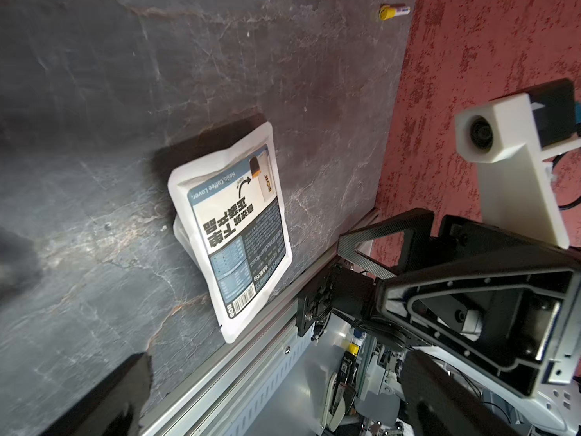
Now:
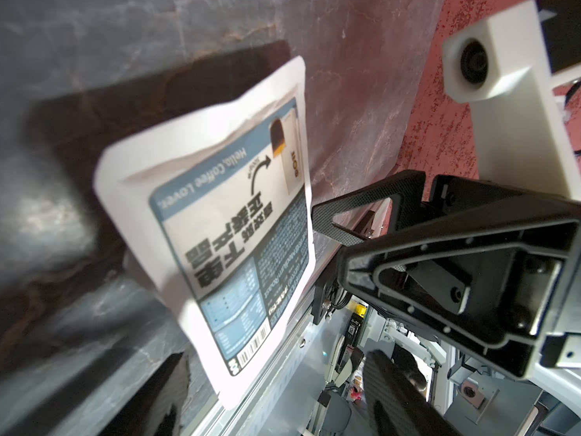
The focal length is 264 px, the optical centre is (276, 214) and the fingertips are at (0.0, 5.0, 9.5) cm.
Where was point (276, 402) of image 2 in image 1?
[267, 403]
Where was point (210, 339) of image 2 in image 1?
[215, 284]
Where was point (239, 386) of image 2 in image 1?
[236, 328]
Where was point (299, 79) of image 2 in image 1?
[269, 133]
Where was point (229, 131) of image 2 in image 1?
[226, 163]
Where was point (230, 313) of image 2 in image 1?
[227, 269]
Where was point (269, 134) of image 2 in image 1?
[249, 165]
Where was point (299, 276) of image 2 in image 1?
[277, 262]
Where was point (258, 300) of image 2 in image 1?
[246, 267]
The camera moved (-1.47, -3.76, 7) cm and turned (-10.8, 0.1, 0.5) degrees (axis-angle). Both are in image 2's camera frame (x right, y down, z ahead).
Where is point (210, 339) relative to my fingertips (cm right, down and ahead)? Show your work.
In image 1: (215, 284)
Lens distortion: small
Without the rotation = (215, 284) rotated by (10.8, -0.1, -0.5) degrees = (217, 233)
Shift in y = 233 - 339 = -106 px
Pixels from centre = 233 - 214 = 19 px
Depth = (focal length * move down - pixels from centre * move ahead) / shift = (264 * (-3.76) - 19 * 7) / (-106) = (-992.64 - 133) / (-106) = -1125.64 / (-106) = 10.6 cm
Right of the camera ~ -2.7 cm
Down from the camera ~ 4.8 cm
From the fingertips = (right, down, depth) - fingertips = (-2.7, 4.8, 10.6) - (0.0, 5.0, 9.5) = (-2.7, -0.2, 1.1) cm
Would the fingertips close on that exact spot? maybe
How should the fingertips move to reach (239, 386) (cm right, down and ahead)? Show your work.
In image 1: (236, 328)
Lens distortion: small
Without the rotation = (236, 328) rotated by (10.8, -0.1, -0.5) degrees = (239, 273)
Shift in y = 273 - 386 = -113 px
Pixels from centre = 273 - 214 = 59 px
Depth = (focal length * move down - pixels from centre * move ahead) / shift = (264 * (-3.76) - 59 * 7) / (-113) = (-992.64 - 413) / (-113) = -1405.64 / (-113) = 12.4 cm
Right of the camera ~ -1.7 cm
Down from the camera ~ 7.5 cm
From the fingertips = (right, down, depth) - fingertips = (-1.7, 7.5, 12.4) - (0.0, 5.0, 9.5) = (-1.7, 2.5, 2.9) cm
Would the fingertips close on that exact spot? no
